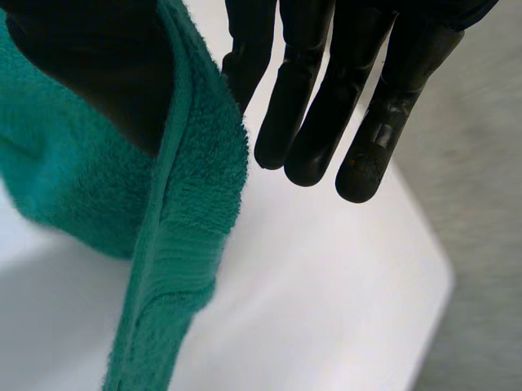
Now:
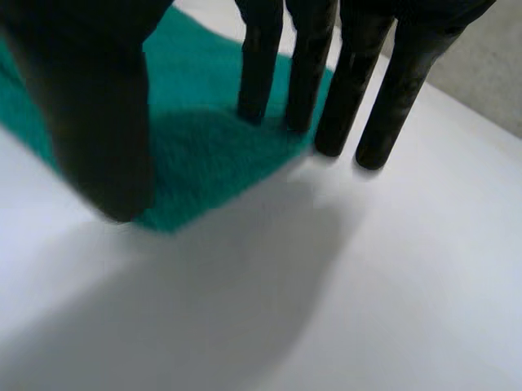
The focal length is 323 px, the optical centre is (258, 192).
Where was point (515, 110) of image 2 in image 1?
[406, 155]
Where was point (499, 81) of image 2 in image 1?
[405, 128]
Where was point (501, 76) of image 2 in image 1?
[407, 125]
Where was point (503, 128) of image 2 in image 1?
[394, 165]
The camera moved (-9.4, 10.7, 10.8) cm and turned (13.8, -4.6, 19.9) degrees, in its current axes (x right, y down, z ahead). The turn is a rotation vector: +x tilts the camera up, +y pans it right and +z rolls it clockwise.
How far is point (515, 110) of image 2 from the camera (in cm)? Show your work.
Same point in image 1: (406, 155)
Lens distortion: small
Without the rotation = (406, 155) rotated by (-13.8, 4.6, -19.9) degrees = (426, 178)
Parallax in x = 426 - 515 = -89 px
Pixels from centre = 426 - 258 = 168 px
Depth = (focal length · move right - pixels from centre · move ahead) / parallax = (323 · (-9.4) - 168 · 10.8) / (-89) = (-3036.2 - 1814.4) / (-89) = -4850.6 / (-89) = 54.5 cm
